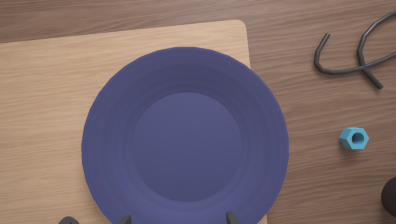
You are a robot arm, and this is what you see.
Distance from the jaw tips to the nut along the approach axis in cm? A rough figure will do. Number only.
Answer:
14
Lining up with the nut — what's the left/right and up/down move for the gripper in cm? A rough figure will do. Number only. Count right and up as positive.
Answer:
[+22, +2]
